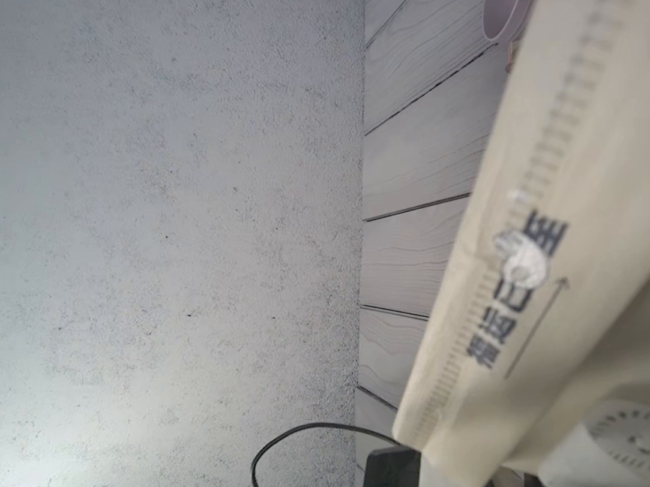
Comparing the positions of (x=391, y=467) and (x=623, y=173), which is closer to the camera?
(x=623, y=173)

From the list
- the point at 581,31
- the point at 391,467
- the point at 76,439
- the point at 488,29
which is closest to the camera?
the point at 581,31

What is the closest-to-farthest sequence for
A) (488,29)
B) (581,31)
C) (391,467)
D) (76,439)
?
1. (581,31)
2. (391,467)
3. (488,29)
4. (76,439)

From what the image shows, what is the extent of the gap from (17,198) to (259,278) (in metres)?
0.323

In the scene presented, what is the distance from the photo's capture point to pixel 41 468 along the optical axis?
0.600m

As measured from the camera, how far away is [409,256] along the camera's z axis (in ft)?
2.114

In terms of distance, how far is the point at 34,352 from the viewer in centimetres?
61.3

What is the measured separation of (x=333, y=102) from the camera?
66.2cm

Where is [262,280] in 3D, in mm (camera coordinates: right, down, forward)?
(-89, 57, 636)

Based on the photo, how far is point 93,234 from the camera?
631mm

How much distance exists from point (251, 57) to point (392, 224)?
305 mm

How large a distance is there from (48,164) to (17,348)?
23.6cm

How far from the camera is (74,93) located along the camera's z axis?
0.646m

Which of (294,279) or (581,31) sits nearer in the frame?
(581,31)

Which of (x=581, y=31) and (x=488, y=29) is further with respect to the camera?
(x=488, y=29)

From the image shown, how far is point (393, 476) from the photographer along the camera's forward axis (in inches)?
4.58

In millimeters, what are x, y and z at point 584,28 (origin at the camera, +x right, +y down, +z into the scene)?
(28, -21, 42)

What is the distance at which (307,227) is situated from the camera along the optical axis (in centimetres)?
64.6

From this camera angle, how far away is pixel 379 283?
0.641 m

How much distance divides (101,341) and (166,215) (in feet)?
0.619

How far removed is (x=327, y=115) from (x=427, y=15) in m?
0.214

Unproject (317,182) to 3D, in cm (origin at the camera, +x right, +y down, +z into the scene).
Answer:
(-0.5, -8.2, 65.2)

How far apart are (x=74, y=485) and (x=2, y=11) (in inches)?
23.53
